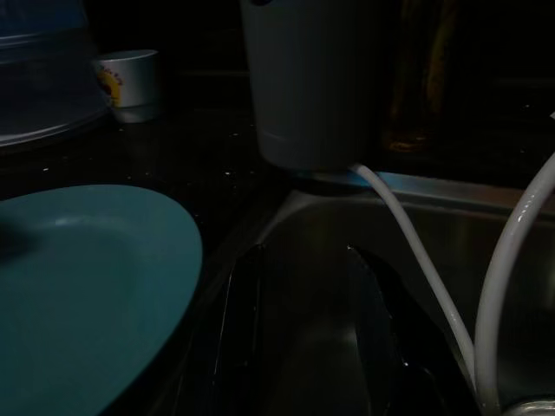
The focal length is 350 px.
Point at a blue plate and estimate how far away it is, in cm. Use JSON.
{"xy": [101, 259], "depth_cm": 22.6}
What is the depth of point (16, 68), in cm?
38.1
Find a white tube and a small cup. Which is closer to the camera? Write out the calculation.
White tube: at (538, 191), depth ≈ 17.5 cm
Small cup: at (126, 73), depth ≈ 42.9 cm
Depths: 17.5 < 42.9
Answer: white tube
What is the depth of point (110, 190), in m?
0.27
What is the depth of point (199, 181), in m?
0.31
